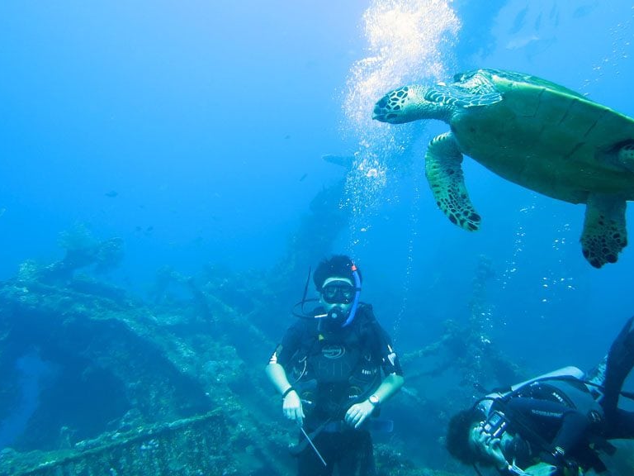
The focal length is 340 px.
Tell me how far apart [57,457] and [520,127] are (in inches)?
331

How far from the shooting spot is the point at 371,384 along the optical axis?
4435 millimetres

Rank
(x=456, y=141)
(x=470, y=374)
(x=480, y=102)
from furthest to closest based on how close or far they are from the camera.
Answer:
(x=470, y=374) > (x=456, y=141) > (x=480, y=102)

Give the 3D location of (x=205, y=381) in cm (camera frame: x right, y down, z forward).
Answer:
(-285, 379, 935)

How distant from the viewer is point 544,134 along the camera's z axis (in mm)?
2726

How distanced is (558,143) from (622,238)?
1290mm

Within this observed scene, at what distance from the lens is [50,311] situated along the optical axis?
1232 centimetres

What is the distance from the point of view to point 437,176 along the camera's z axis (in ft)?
12.6

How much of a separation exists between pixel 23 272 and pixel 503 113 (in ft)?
57.4

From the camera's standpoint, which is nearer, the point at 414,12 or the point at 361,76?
the point at 414,12

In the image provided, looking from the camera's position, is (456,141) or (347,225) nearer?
(456,141)

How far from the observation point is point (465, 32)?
2003 cm

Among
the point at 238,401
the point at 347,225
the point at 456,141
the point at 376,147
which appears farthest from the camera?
the point at 376,147

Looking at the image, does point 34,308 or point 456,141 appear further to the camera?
point 34,308

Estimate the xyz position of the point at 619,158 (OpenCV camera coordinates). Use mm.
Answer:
(2524, -664, 2534)

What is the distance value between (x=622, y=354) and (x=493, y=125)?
415 centimetres

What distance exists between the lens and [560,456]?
2.80 metres

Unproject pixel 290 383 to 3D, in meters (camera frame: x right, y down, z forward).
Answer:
(-0.31, 1.97, 4.63)

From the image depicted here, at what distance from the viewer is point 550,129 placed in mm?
2661

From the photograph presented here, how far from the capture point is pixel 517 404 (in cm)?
341

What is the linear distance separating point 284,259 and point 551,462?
16.9m

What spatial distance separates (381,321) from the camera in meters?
20.7

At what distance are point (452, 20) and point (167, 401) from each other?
2419cm
